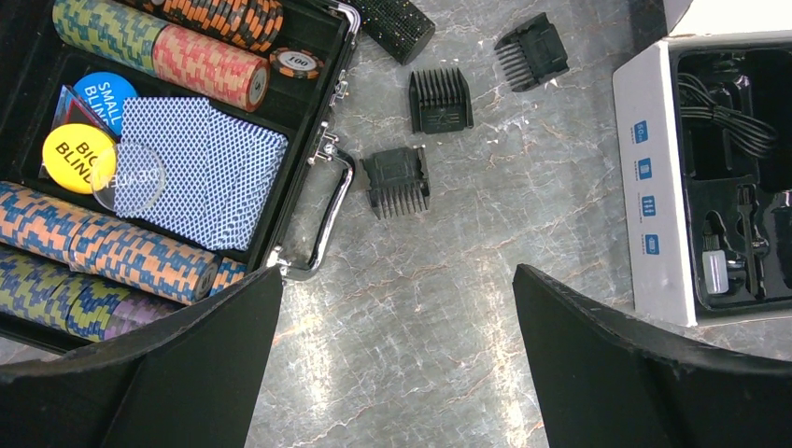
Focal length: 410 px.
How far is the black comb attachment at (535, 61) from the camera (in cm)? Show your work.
True span ≈ 4.9 cm
Edges: (518, 27), (545, 81)
Apparent span = √((545 − 518)² + (81 − 27)²) = 60 px
Depth = focal length × true span ÷ apparent span = 410 × 4.9 ÷ 60 = 33.5 cm
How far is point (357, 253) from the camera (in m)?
0.324
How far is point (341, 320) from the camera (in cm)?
32.2
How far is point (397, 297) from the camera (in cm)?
32.6
